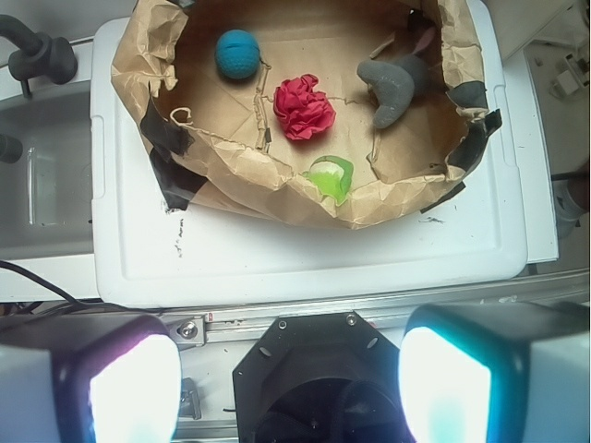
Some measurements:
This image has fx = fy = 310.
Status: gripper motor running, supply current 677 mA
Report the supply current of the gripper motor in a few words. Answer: 677 mA
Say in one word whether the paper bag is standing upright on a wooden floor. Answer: No
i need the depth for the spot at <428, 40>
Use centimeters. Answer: Somewhere near 25.1 centimeters.
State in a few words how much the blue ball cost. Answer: Can't tell from the photo.
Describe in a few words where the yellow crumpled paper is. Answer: It's red, inside the paper bag.
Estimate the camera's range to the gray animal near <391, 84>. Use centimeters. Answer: It's 24.9 centimeters away.
